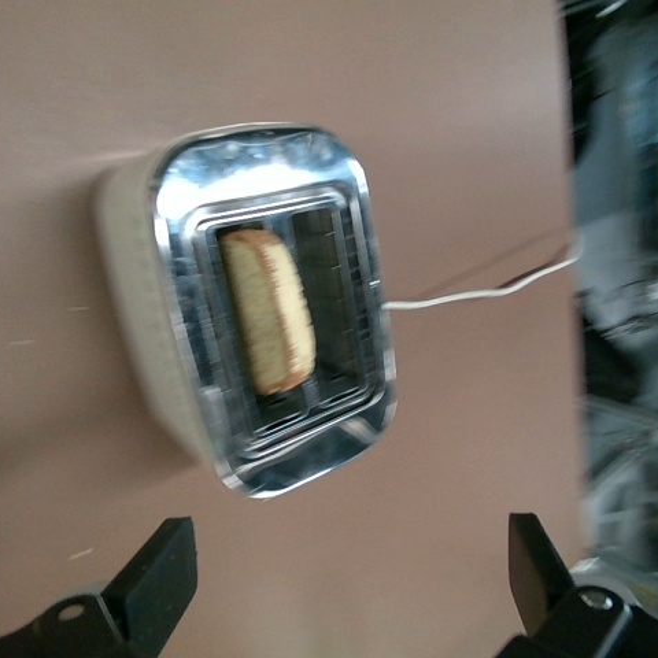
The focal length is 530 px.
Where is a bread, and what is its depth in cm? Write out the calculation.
Position in the image: (269, 328)
Edges: (253, 229), (290, 388)
Span in pixels = sqrt((290 - 253)^2 + (388 - 229)^2) = 163 px
Physical span: about 10.0 cm
Depth = focal length * physical span / span in pixels = 530 * 10.0 / 163 = 32.5 cm
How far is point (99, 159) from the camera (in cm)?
42.1
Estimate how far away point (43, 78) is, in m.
0.390
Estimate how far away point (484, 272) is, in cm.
71.5
